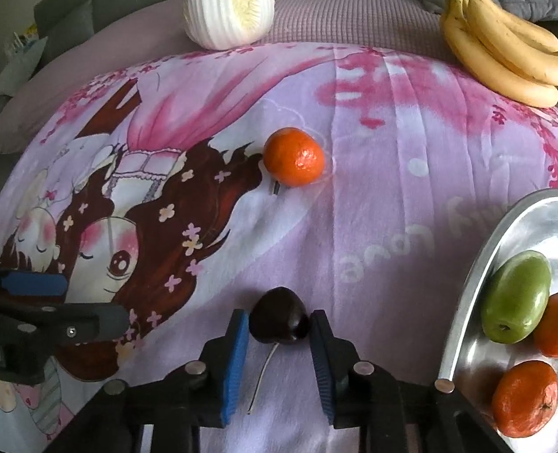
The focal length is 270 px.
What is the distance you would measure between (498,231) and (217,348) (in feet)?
0.439

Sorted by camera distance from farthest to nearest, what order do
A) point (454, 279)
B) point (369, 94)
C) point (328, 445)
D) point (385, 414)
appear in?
point (369, 94), point (454, 279), point (328, 445), point (385, 414)

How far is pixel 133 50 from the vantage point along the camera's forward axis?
1.382ft

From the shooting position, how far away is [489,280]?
102 millimetres

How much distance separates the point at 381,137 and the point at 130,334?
8.15 inches

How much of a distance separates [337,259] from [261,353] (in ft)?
0.202

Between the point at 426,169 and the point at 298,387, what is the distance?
14.6cm

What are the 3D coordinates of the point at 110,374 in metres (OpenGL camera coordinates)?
(-0.107, -0.092, -0.128)

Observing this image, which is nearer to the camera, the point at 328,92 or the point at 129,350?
the point at 129,350

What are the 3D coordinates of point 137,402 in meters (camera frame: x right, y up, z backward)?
(-0.040, -0.049, -0.057)

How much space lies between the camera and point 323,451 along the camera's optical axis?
0.308 ft

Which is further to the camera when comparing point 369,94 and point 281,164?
point 369,94

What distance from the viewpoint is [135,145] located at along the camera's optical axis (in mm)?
212

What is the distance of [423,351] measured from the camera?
0.108 m

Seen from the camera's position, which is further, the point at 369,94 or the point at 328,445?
the point at 369,94

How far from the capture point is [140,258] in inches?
6.34

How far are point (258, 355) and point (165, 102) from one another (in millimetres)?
246

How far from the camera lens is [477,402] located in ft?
0.287

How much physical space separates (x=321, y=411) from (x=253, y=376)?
0.038 m

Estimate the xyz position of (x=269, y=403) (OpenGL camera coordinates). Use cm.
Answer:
(-0.5, -8.5, -11.0)

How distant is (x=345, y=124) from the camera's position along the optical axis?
17.7cm

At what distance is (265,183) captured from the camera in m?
0.168

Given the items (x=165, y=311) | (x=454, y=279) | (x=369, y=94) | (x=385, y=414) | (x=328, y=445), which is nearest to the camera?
(x=385, y=414)
